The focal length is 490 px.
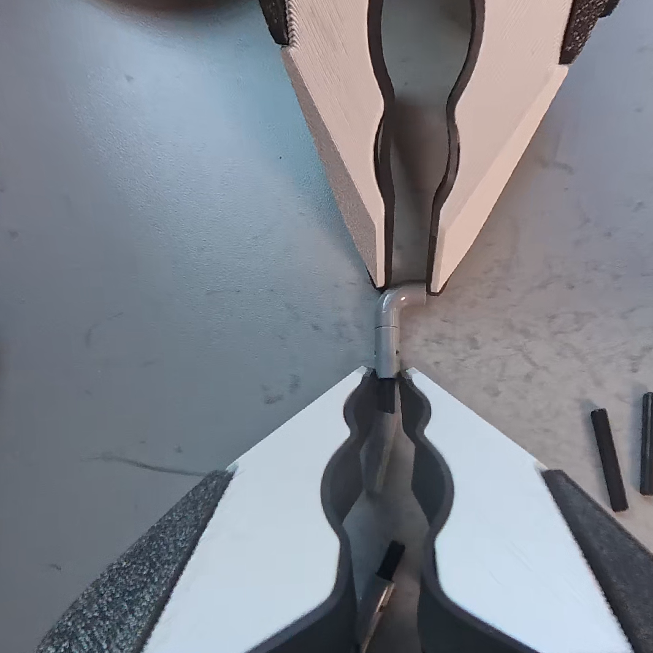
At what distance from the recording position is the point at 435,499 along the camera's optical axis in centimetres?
9.7

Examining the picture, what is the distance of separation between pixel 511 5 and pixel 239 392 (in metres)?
0.120

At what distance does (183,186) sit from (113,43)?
5.9cm

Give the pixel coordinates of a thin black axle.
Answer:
(385, 395)

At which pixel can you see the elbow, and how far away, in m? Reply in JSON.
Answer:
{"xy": [395, 303], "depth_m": 0.158}

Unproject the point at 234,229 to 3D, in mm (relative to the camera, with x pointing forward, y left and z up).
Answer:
(178, 28, 29)

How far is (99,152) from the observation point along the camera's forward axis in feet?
0.634

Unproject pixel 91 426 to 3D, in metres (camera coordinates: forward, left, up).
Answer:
(0.164, 0.073, -0.033)

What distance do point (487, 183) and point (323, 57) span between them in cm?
4.9

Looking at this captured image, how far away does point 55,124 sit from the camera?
199 mm

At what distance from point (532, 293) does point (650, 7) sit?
4.38 inches

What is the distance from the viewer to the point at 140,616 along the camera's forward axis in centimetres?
6.6

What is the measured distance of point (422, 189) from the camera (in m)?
0.173

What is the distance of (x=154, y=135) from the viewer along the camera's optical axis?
192 mm

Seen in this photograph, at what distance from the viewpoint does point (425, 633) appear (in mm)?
68

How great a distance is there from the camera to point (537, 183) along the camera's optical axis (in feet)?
0.550
